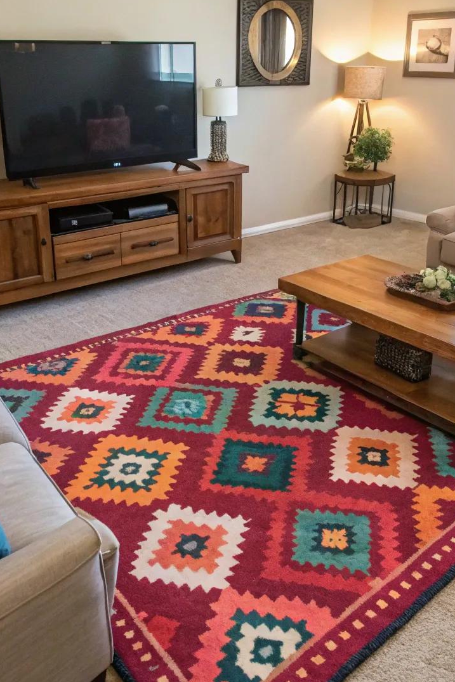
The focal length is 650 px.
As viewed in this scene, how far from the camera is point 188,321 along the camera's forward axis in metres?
3.75

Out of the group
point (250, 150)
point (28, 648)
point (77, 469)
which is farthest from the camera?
point (250, 150)

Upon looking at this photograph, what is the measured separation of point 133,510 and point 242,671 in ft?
2.35

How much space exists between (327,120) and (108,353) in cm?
344

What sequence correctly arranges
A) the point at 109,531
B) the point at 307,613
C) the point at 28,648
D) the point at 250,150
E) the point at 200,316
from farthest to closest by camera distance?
1. the point at 250,150
2. the point at 200,316
3. the point at 307,613
4. the point at 109,531
5. the point at 28,648

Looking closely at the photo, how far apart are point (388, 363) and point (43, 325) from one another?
196 centimetres

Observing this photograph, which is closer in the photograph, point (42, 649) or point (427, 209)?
point (42, 649)

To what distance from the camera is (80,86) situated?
12.4 ft

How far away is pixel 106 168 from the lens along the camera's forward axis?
4.08 m

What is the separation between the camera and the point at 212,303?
403 cm

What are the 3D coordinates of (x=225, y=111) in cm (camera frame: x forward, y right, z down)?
(443, -1, -161)

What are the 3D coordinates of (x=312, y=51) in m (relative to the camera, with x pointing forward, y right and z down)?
(5.34, 0.72, -2.47)

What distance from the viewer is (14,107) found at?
3.58m

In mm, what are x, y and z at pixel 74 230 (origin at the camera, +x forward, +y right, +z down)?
(3878, -922, -669)

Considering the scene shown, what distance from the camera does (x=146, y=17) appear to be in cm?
427

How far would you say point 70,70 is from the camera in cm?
371

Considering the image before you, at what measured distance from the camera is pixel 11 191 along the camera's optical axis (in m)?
3.66

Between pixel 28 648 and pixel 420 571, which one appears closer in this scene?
pixel 28 648

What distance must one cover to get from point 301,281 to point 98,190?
1.50m

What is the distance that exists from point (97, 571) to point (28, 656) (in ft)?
0.64

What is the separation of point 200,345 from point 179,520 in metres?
1.38

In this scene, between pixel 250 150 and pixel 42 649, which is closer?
pixel 42 649

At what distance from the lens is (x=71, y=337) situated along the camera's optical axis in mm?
3557
